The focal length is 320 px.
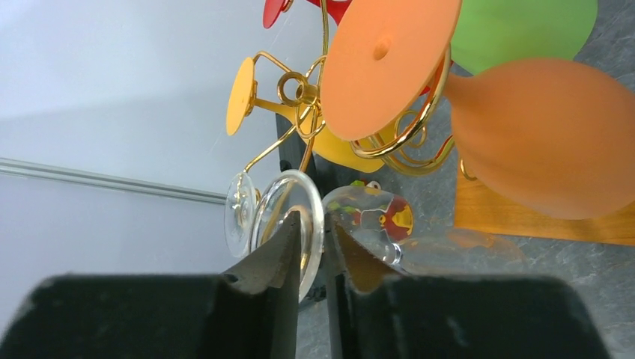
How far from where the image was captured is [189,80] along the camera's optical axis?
64.2cm

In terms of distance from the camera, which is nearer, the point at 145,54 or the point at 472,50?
the point at 472,50

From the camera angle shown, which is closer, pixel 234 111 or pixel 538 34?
pixel 538 34

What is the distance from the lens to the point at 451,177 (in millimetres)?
487

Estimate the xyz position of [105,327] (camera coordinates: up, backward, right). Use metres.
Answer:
(-0.014, -0.031, -0.021)

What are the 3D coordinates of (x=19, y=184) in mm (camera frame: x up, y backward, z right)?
(-9, -808, -748)

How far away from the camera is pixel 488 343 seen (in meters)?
0.030

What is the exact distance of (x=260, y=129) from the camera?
79.6 cm

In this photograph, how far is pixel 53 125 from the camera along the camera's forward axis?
0.717m

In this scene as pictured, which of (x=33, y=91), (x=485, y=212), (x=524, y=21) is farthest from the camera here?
(x=33, y=91)

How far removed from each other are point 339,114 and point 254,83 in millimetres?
170

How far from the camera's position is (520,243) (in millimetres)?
387

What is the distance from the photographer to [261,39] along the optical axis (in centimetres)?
57.3

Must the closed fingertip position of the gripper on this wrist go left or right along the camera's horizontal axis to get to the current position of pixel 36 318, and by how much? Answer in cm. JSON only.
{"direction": "left", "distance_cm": 2.6}

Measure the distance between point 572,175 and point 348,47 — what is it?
0.397 ft

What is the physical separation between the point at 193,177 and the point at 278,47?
537 mm

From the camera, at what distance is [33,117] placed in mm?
688

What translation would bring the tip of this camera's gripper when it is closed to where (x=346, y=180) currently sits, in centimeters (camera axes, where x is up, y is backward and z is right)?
(1.7, -56.9, 6.9)

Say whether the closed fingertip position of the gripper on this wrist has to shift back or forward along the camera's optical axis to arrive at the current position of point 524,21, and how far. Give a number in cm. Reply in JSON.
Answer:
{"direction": "forward", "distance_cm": 3.1}

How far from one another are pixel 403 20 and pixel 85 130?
33.18 inches

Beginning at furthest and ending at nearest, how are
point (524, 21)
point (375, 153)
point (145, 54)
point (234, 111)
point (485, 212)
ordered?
1. point (145, 54)
2. point (485, 212)
3. point (234, 111)
4. point (524, 21)
5. point (375, 153)

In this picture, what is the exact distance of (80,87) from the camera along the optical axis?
630mm

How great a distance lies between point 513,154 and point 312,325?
26.52 inches

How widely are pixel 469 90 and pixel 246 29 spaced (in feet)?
1.643

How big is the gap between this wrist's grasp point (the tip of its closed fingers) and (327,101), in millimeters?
53

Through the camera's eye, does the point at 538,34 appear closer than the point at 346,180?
Yes

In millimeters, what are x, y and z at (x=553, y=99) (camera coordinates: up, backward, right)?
(36, -142, 106)
